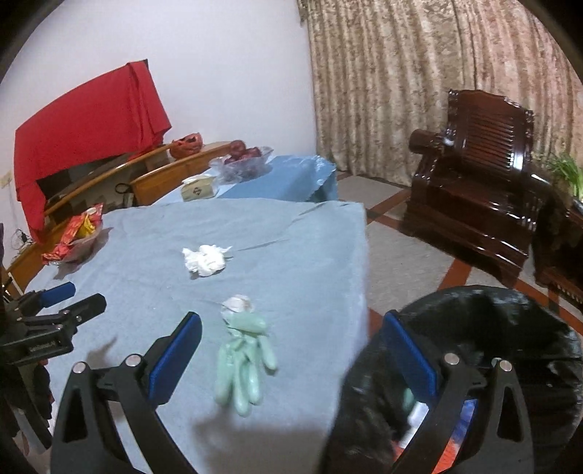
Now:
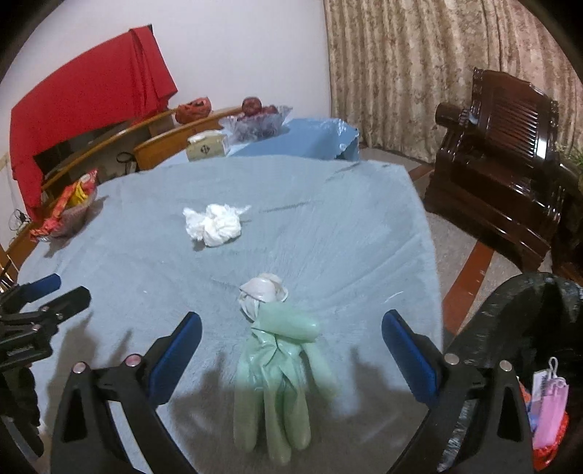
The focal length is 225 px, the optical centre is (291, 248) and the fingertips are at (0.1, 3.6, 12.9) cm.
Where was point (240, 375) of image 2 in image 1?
[220, 358]
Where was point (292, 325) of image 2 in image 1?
[252, 324]
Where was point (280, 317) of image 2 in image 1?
[246, 320]
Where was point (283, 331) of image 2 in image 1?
[246, 328]
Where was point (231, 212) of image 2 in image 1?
[218, 251]
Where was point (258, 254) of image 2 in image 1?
[236, 281]
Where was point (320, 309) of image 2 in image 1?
[275, 317]
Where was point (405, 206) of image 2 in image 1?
[349, 241]
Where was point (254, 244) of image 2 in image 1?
[234, 274]
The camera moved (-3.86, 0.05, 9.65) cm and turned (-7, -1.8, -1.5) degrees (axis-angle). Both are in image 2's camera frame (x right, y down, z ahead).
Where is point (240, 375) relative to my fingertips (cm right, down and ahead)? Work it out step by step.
Match in image 1: (220, 358)
Lens distortion: noticeable, but triangulation still works here
Corrected for the turn = (220, 358) rotated by (7, 1.8, 1.5) degrees = (229, 323)
Disparity in y = 323 − 375 = -52 px
Pixels from centre = 323 − 248 = 75 px
Depth = (focal length × move down − pixels from centre × move ahead) ÷ disparity = (225 × 0.05 − 75 × 9.65) ÷ (-52) = (11.25 − 723.75) ÷ (-52) = -712.5 ÷ (-52) = 13.7 cm
Right of the camera ≈ -3.6 cm
Down from the camera ≈ 8.9 cm
Offset = (right, down, depth) − fingertips = (-3.6, 8.9, 13.7) − (0.1, 3.6, 12.9) = (-3.7, 5.3, 0.8) cm
Would closing now pinch that exact spot? no
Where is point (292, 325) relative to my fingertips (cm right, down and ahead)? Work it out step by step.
Match in image 1: (252, 324)
Lens distortion: too large to triangulate
Depth by eye ≈ 14.1 cm
Right of the camera ≈ 0.1 cm
Down from the camera ≈ 5.0 cm
Offset = (right, down, depth) − fingertips = (0.1, 5.0, 14.1) − (0.1, 3.6, 12.9) = (0.0, 1.4, 1.2) cm
Would closing now pinch that exact spot? maybe
